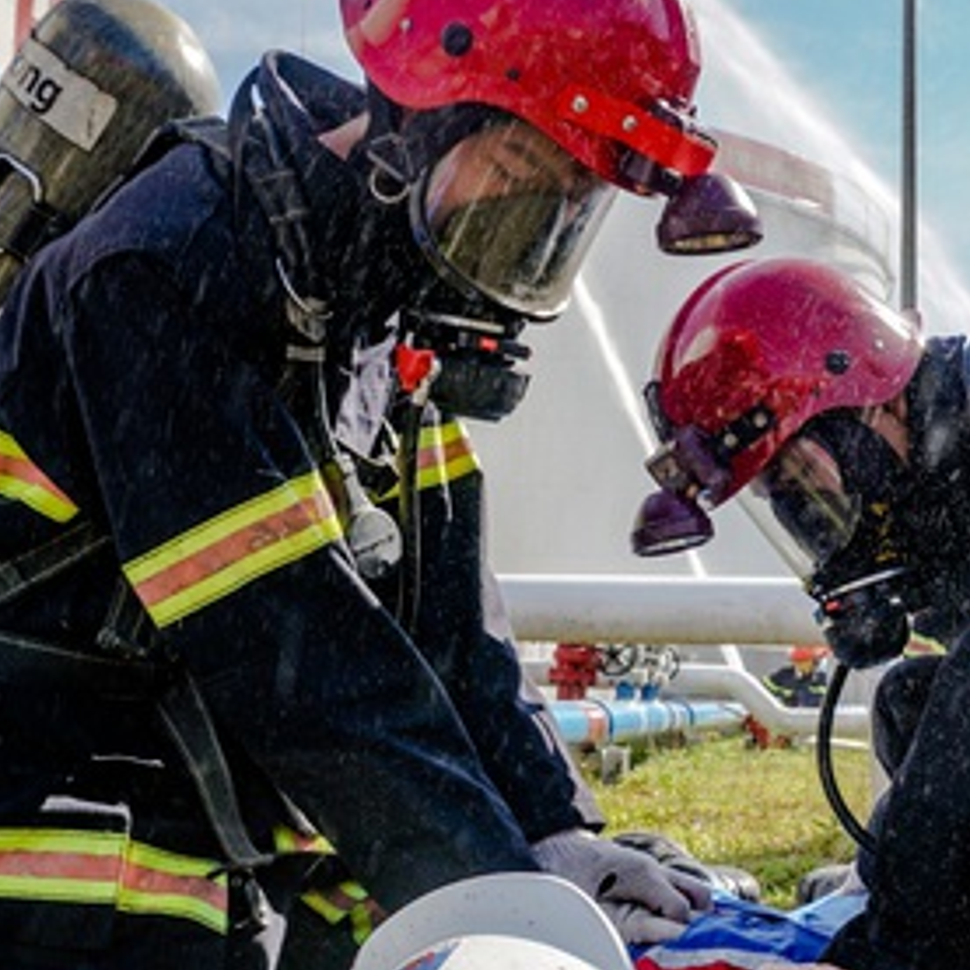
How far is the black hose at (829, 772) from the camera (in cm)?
254.7
